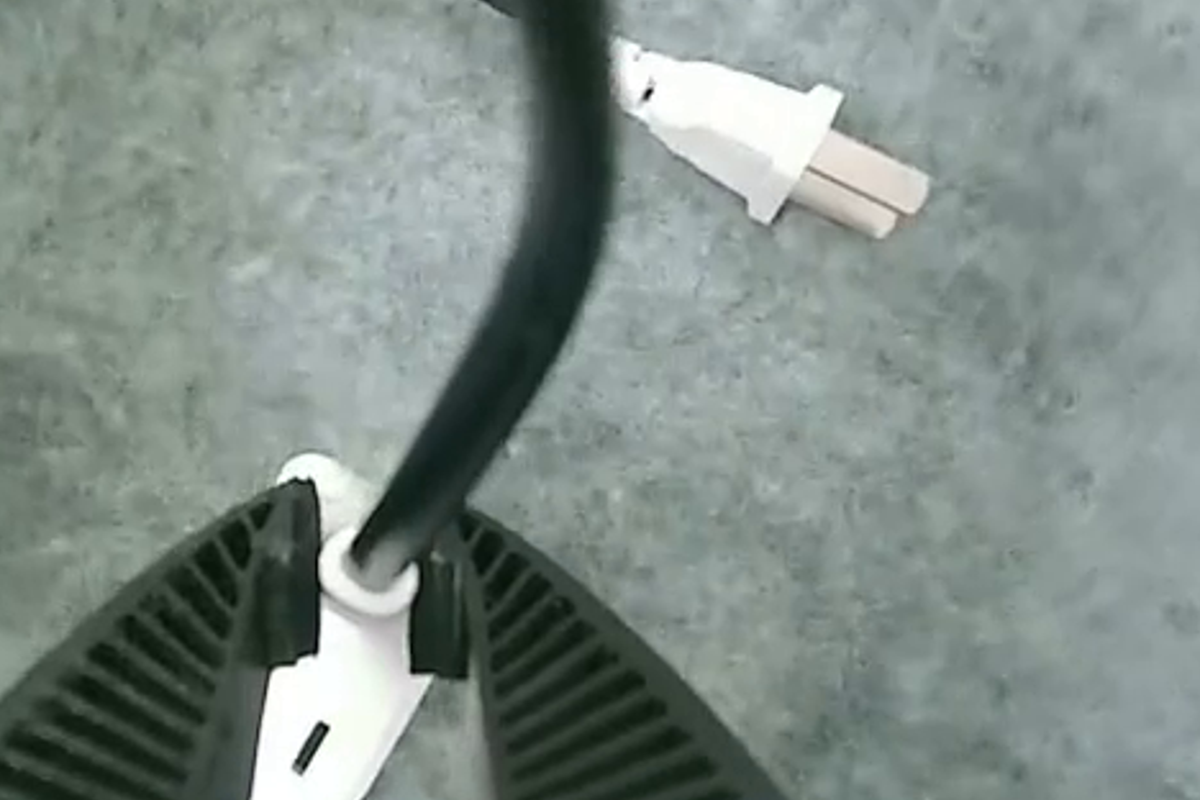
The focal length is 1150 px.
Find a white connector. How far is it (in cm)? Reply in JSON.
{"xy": [760, 134], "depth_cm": 15.5}
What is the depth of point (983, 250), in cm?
17.5
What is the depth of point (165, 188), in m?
0.170
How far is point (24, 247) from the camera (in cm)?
16.8
